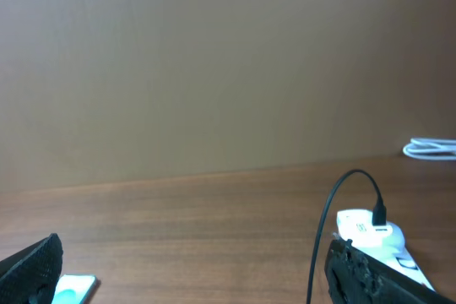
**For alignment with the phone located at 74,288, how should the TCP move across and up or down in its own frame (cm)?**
18.5 cm to the left, then 29.1 cm down

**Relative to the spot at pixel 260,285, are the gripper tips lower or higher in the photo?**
higher

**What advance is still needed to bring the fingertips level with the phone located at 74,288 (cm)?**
roughly 21.7 cm

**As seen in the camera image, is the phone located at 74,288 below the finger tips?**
yes

